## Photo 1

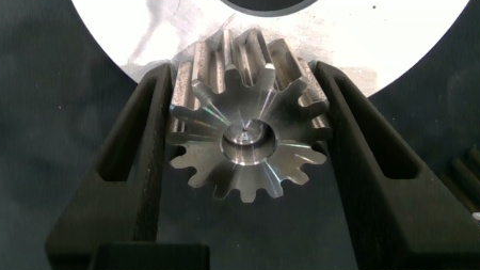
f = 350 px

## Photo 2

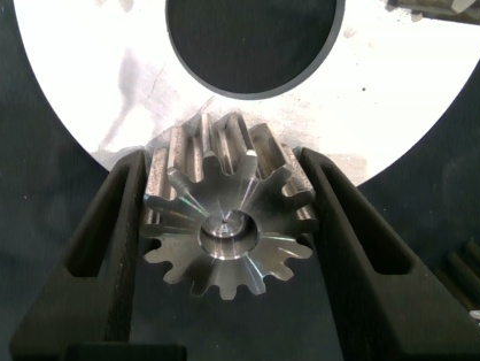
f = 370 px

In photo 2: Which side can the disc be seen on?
right
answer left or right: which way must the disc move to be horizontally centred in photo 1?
left
